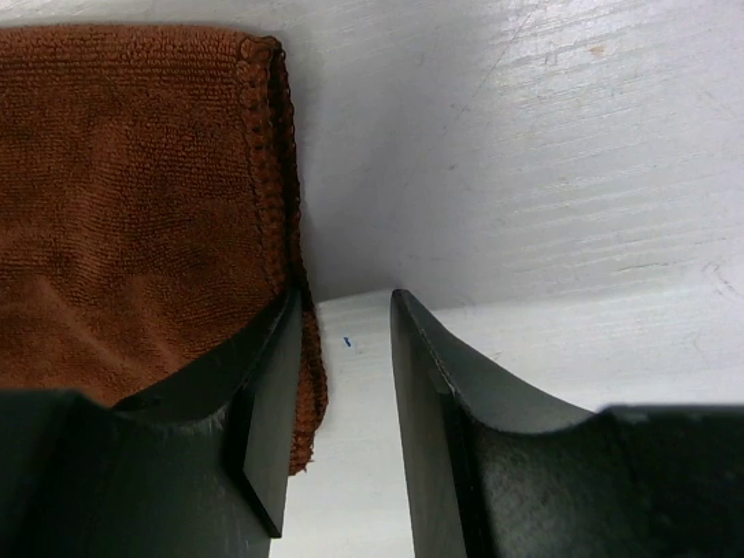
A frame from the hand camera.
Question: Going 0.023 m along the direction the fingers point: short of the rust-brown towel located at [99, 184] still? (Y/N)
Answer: N.

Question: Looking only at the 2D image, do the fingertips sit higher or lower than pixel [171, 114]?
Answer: Lower.

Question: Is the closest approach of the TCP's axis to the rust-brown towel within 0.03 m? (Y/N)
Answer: N.

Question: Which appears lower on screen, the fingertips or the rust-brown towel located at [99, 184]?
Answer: The fingertips.

